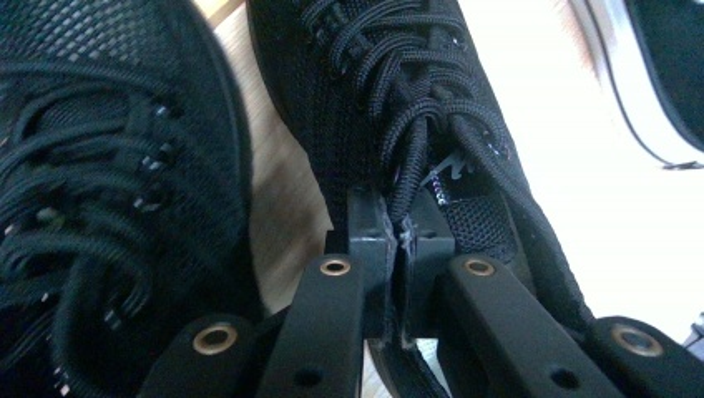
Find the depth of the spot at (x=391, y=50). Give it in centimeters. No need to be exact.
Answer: 11
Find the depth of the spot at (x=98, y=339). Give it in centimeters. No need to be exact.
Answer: 8
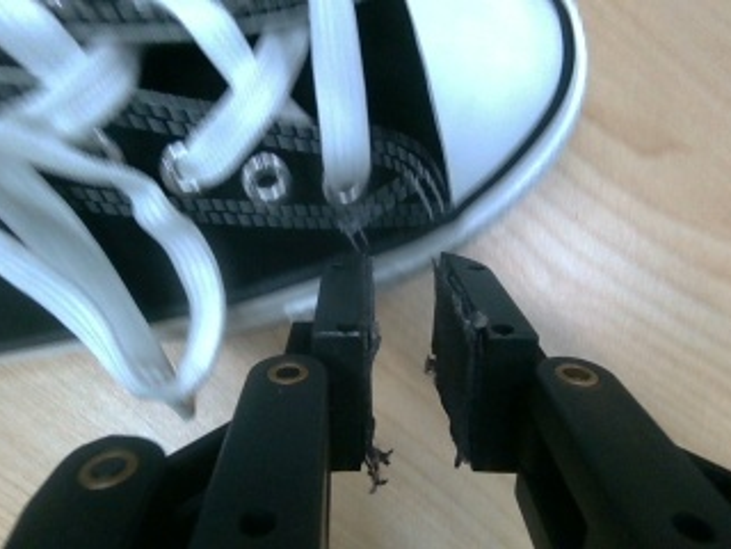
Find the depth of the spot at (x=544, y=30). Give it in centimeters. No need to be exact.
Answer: 12
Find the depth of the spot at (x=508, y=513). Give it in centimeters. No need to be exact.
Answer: 15
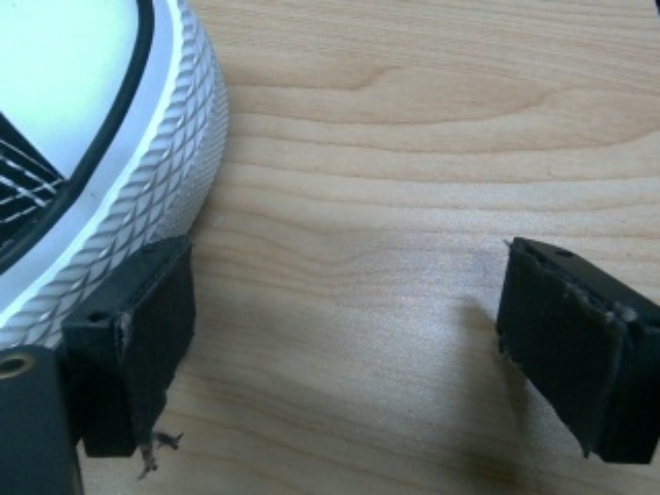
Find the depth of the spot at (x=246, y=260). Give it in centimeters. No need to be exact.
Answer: 11
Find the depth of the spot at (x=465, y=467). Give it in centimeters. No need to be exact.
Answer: 9
